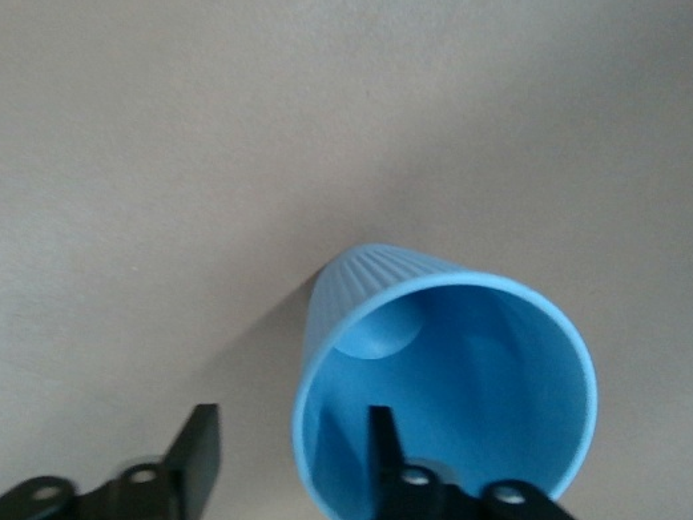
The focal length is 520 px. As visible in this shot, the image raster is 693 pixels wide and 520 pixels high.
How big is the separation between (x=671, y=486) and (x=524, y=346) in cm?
18.5

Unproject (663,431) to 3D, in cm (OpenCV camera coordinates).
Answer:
(16.3, 8.9, 27.2)

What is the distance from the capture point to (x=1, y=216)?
0.204 m

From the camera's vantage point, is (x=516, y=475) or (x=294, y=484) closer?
(x=516, y=475)

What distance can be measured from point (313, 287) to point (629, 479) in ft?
0.654

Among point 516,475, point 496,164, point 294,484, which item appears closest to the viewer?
point 516,475

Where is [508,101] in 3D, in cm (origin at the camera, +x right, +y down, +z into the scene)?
(6.8, -6.7, 22.0)

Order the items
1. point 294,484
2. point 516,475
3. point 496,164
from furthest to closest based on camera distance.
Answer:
point 294,484 > point 496,164 > point 516,475

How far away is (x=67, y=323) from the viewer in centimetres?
21.8

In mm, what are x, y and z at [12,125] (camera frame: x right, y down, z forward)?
(-132, -53, 197)

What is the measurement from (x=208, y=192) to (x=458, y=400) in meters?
0.130

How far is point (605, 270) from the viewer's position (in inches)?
9.65

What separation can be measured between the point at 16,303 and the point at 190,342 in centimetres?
7.5

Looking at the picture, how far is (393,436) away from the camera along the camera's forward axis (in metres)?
0.139

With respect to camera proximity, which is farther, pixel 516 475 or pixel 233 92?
pixel 233 92

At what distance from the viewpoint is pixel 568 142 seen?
8.98 inches

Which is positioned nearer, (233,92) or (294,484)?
(233,92)

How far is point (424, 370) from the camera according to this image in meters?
0.221

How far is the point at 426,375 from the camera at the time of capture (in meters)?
0.219

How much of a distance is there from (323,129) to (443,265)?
8.4 centimetres

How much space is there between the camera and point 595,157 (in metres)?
0.231

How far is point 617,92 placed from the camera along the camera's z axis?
0.740 ft

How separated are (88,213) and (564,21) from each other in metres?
0.213
